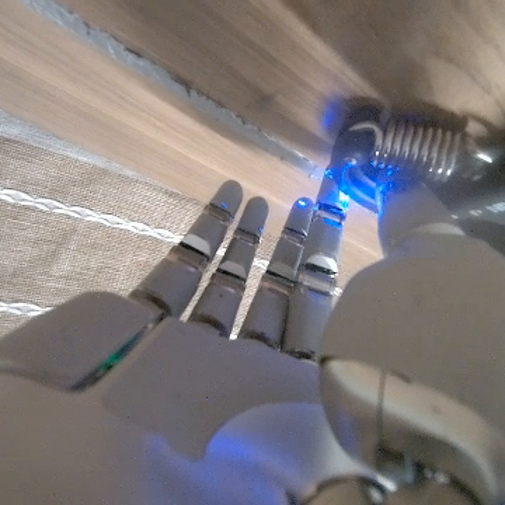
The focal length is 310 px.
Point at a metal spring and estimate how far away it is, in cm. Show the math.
Pixel: (418, 146)
Endpoints: (377, 139), (457, 159)
Size in the image = sqrt((457 - 377)^2 + (159 - 139)^2) = 82 px
True size: about 2.6 cm
Distance from the camera = focal length * true size / size in the image = 310 * 2.6 / 82 = 9.8 cm
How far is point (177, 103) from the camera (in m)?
0.157
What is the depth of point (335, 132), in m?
0.134
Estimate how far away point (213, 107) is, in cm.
14.8
